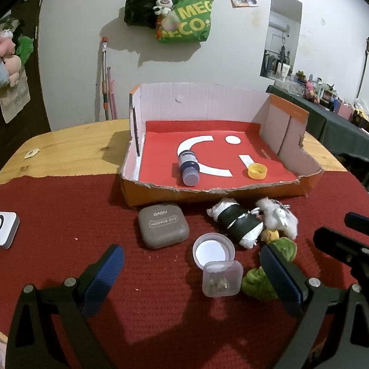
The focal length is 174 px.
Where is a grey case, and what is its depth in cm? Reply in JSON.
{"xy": [163, 227], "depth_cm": 16.9}
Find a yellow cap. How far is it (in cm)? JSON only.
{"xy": [257, 171], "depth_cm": 26.3}
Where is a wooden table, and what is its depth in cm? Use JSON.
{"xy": [72, 147], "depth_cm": 31.2}
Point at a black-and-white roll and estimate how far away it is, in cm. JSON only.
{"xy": [237, 224], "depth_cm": 17.5}
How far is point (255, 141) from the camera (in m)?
0.35
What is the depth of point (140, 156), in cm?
27.8
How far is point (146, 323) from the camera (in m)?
0.12
